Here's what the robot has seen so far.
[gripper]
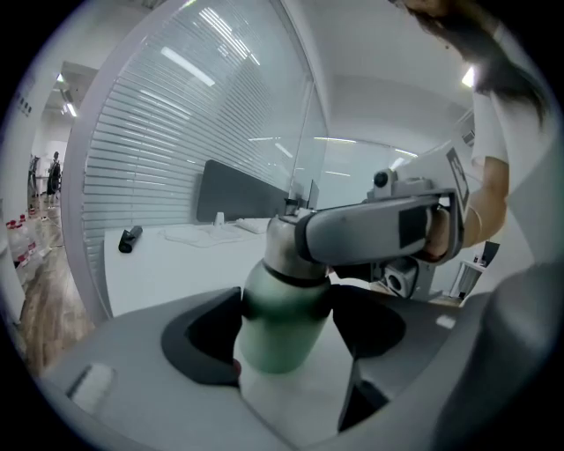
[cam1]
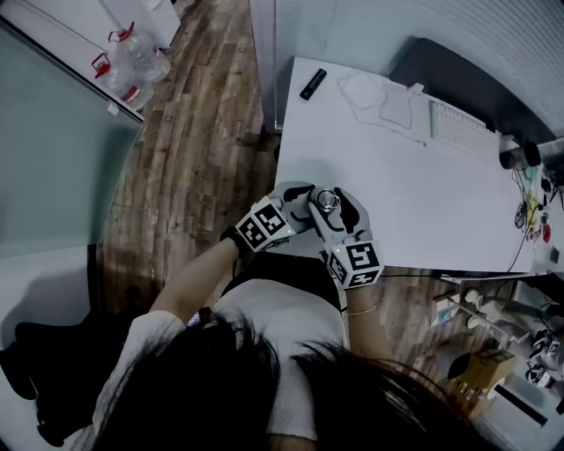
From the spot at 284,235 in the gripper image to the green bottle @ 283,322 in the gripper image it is 63 mm.
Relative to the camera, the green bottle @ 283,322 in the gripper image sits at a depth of 82 mm.
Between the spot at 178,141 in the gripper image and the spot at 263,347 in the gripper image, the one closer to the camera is the spot at 263,347 in the gripper image.
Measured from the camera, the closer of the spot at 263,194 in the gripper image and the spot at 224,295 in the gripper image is the spot at 224,295 in the gripper image.
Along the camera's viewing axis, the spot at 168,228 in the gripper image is 342 mm out.
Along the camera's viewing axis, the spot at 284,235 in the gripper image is 85 mm out.
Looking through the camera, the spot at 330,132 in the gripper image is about 2029 mm away.
